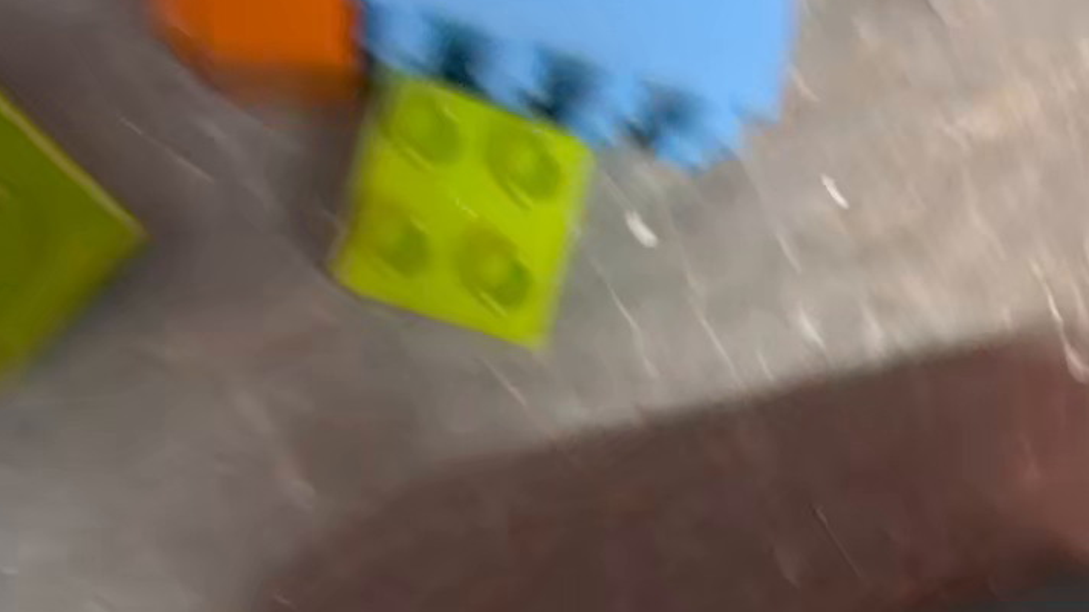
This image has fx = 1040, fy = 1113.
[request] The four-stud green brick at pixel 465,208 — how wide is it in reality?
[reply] about 3.4 cm
